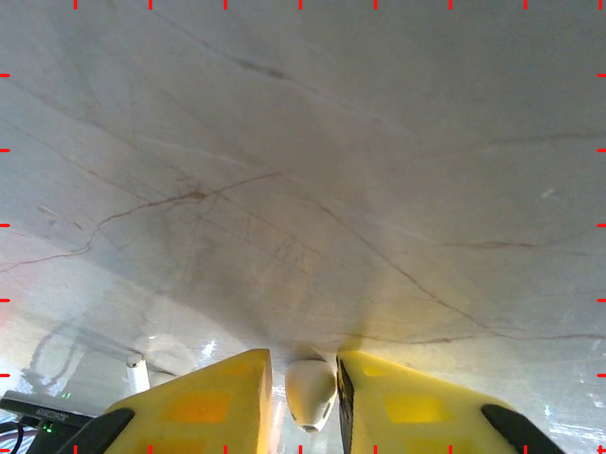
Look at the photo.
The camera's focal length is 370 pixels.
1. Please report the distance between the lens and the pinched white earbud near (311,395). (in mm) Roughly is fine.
approximately 92 mm
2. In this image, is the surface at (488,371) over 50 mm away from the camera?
yes
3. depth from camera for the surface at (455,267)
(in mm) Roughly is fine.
approximately 54 mm
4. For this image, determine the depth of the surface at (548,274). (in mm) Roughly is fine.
approximately 51 mm
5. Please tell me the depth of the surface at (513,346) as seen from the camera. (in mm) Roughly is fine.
approximately 69 mm
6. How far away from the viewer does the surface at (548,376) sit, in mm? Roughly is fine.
approximately 75 mm
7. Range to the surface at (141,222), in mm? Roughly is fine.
approximately 64 mm
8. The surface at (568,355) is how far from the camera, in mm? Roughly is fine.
approximately 67 mm
